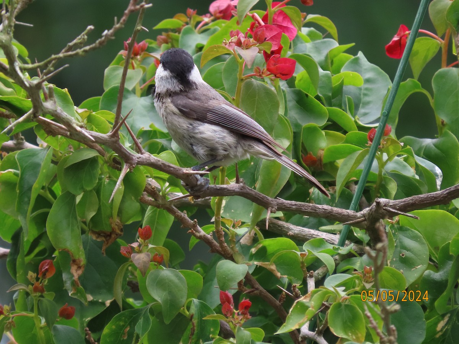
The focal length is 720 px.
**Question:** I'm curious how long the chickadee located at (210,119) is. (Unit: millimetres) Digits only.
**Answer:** 127

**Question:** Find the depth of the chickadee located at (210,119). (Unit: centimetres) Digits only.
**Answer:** 44.4

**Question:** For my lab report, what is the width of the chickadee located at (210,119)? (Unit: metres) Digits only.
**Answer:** 0.039

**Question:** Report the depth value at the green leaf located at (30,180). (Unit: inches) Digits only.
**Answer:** 14.3

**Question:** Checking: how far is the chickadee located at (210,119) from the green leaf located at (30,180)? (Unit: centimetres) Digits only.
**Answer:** 12.5

